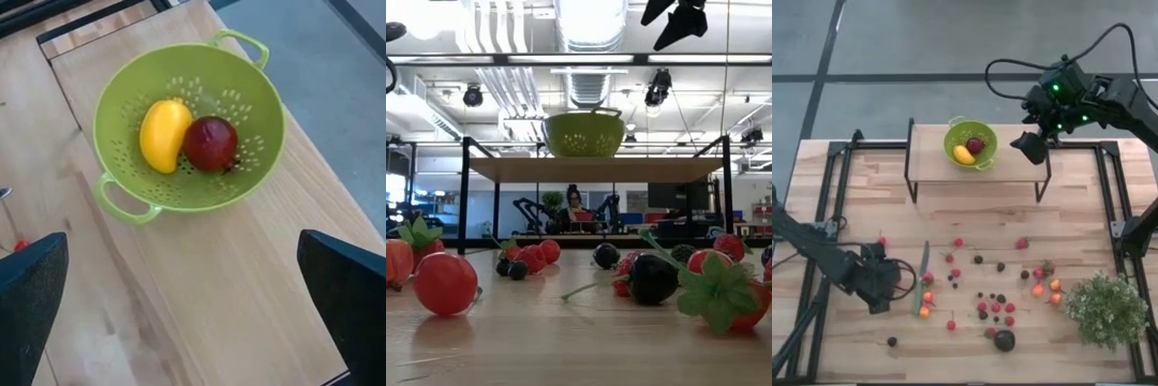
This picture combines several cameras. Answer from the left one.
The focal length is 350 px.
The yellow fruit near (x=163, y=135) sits 30 centimetres from the camera.
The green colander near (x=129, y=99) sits 31 centimetres from the camera.
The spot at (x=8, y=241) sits 45 centimetres from the camera.
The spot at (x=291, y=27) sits 172 centimetres from the camera.
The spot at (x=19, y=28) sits 57 centimetres from the camera.
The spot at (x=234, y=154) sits 30 centimetres from the camera.
